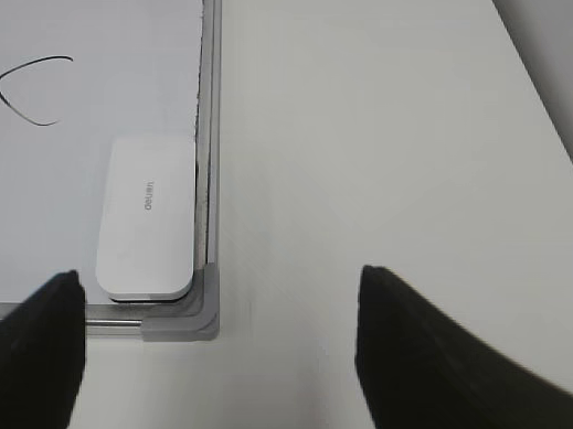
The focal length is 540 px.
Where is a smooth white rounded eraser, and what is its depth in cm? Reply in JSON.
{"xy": [147, 218], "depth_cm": 39.3}
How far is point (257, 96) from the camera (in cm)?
47.6
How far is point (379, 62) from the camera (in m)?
0.506
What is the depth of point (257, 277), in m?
0.373
